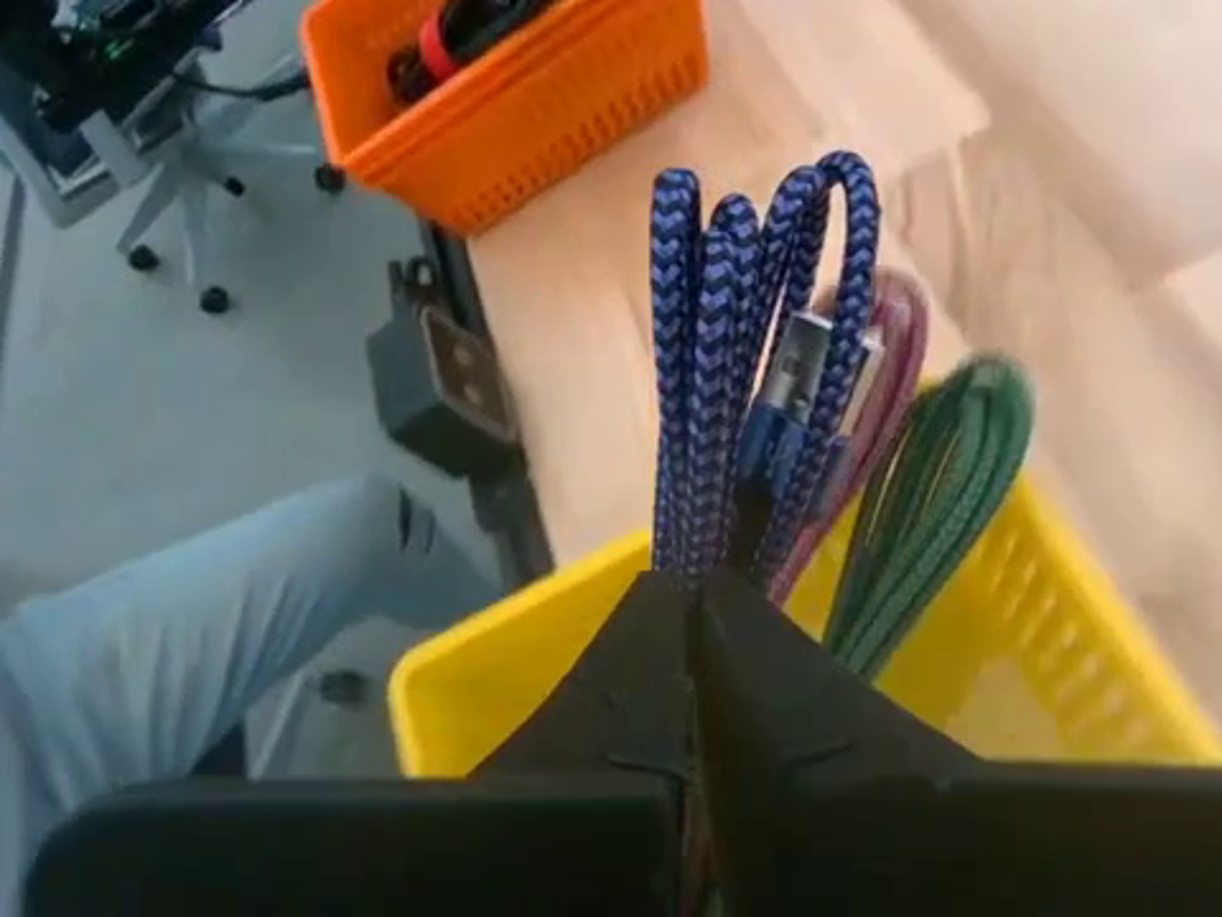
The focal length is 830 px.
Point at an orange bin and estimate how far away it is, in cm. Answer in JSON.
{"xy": [604, 62], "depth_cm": 30.6}
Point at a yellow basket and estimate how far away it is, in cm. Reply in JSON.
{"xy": [1029, 671], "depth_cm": 20.0}
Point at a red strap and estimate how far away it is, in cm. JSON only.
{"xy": [436, 54], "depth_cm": 32.1}
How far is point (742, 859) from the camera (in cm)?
7.6
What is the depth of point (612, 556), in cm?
19.6
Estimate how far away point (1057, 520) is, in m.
0.15
